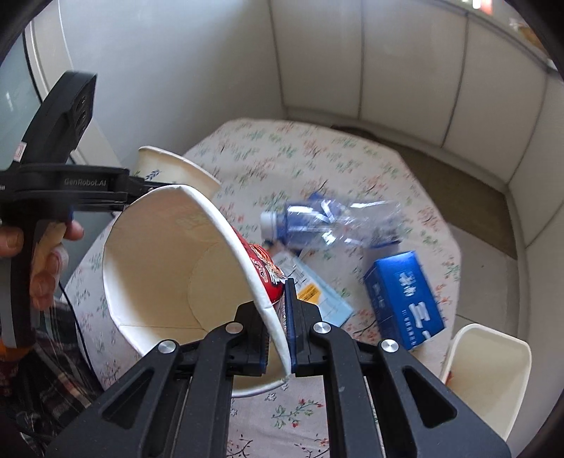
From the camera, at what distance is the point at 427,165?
732 mm

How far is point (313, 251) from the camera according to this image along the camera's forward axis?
0.28m

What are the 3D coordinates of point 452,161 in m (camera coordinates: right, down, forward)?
(0.779, -0.318, 0.695)

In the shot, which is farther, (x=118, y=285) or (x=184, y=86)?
(x=184, y=86)

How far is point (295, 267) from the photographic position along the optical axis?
235 millimetres

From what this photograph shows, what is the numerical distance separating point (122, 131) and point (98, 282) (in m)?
0.39

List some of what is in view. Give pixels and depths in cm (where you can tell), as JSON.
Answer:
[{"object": "large red-printed noodle cup", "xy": [169, 268]}, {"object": "pale blue carton", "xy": [317, 292], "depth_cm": 21.5}, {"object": "round worktop", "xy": [353, 169], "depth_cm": 35.8}, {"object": "crushed clear bottle", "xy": [338, 220]}]

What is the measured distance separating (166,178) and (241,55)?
780 mm

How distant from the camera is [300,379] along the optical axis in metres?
0.19

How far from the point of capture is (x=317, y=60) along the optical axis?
0.69m

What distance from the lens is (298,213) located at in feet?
0.78

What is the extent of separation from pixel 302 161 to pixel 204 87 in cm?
49.3

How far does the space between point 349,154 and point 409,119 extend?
23.85 inches

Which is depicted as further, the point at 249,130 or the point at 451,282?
the point at 249,130

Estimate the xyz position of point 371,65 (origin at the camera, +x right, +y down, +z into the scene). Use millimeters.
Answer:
(361, -652, 598)

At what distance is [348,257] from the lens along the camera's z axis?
269mm

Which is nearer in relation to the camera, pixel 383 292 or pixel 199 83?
pixel 383 292

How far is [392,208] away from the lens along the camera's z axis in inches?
9.67
